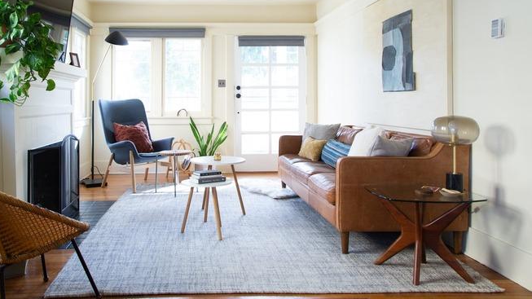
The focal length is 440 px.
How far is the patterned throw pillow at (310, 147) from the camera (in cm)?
423.8
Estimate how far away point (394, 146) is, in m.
2.900
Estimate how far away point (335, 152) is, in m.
3.887
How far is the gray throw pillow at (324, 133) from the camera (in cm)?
445.7
